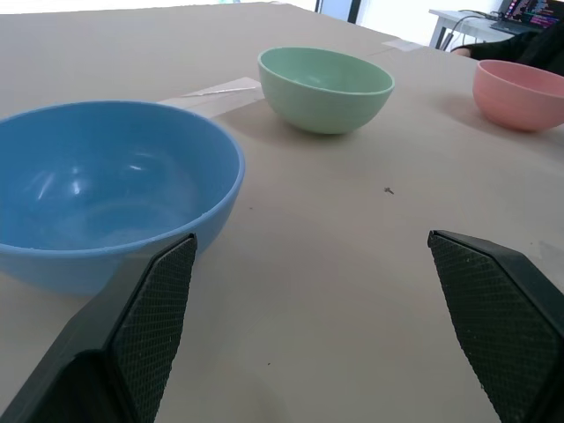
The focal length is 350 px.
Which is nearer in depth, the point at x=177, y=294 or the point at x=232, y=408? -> Closer: the point at x=177, y=294
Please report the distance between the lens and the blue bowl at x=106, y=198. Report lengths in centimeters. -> Depth: 22.1 cm.
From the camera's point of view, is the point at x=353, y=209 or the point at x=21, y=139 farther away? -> My answer is the point at x=353, y=209.
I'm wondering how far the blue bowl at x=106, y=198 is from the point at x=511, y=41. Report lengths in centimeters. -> About 129.0 cm apart.
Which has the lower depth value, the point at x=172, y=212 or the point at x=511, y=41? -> That would be the point at x=172, y=212.
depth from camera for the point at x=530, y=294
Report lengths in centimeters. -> Close to 6.5 cm.
